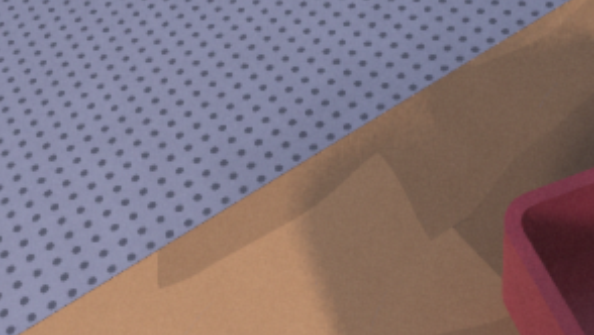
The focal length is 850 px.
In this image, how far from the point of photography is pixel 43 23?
1.587 meters

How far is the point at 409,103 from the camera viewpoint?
0.399 m

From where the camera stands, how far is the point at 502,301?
334mm

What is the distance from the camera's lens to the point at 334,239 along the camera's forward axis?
1.192ft
